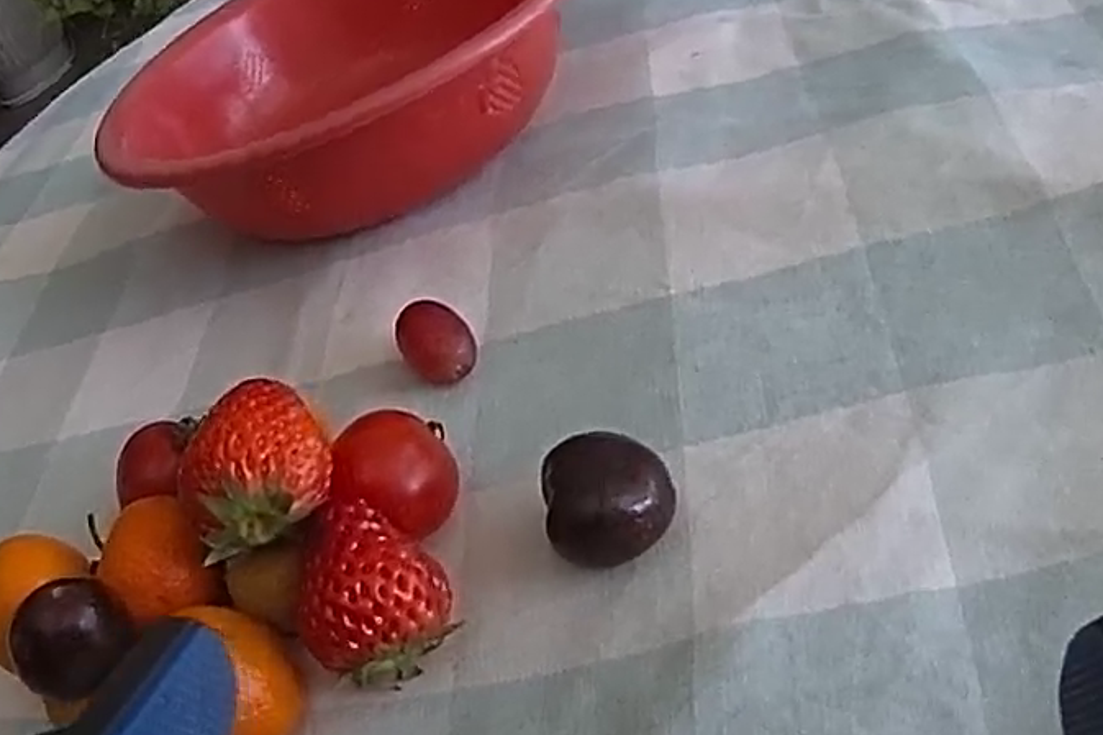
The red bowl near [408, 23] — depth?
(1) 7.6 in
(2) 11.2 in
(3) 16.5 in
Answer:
(3) 16.5 in
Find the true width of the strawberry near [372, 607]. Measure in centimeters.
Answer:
3.1 cm
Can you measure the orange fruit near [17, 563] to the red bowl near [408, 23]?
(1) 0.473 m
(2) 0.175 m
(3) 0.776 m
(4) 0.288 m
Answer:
(4) 0.288 m
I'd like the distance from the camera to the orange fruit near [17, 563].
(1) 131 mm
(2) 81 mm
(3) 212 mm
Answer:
(3) 212 mm
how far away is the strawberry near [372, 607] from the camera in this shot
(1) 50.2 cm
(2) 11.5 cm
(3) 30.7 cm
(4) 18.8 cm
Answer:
(4) 18.8 cm
